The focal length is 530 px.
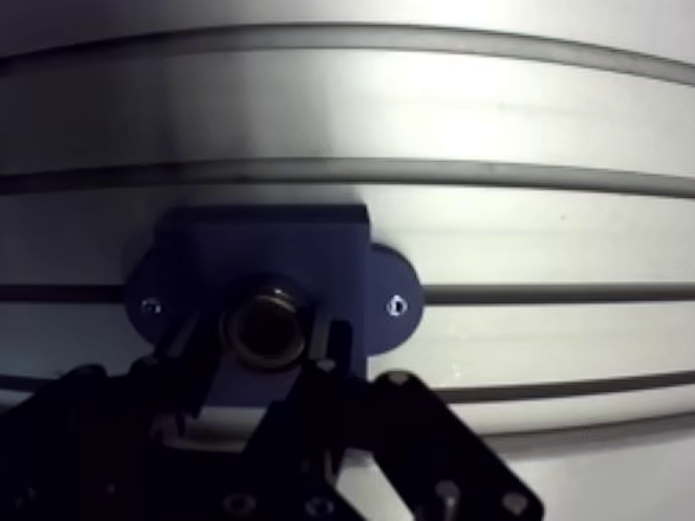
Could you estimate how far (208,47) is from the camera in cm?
17.9

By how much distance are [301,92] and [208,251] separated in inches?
2.55

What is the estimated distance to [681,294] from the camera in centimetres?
21.8

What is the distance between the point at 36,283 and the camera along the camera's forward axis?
20.5 cm

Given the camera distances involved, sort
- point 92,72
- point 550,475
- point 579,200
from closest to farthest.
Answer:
point 92,72
point 579,200
point 550,475

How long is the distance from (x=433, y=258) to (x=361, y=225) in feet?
0.138

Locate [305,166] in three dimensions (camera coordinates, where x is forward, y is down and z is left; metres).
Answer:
(0.195, -0.035, 0.015)

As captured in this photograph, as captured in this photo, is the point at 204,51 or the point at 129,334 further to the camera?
the point at 129,334

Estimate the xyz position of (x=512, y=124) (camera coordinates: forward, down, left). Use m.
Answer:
(0.187, -0.051, -0.061)

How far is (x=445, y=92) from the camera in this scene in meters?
0.183

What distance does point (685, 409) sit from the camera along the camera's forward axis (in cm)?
24.1

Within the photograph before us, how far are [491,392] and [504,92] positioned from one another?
13.3cm

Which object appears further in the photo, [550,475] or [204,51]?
[550,475]

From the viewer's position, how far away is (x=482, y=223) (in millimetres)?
201

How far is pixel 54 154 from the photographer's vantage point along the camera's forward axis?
0.186m

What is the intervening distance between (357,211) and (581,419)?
0.156m

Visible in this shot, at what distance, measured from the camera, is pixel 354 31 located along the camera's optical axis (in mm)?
179

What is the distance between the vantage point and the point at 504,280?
20.9 cm

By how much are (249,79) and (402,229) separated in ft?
0.262

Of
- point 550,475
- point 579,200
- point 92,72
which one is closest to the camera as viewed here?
point 92,72

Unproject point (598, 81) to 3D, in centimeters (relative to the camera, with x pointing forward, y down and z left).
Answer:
(18.1, -7.0, -9.7)

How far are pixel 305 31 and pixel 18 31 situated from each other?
0.116 meters
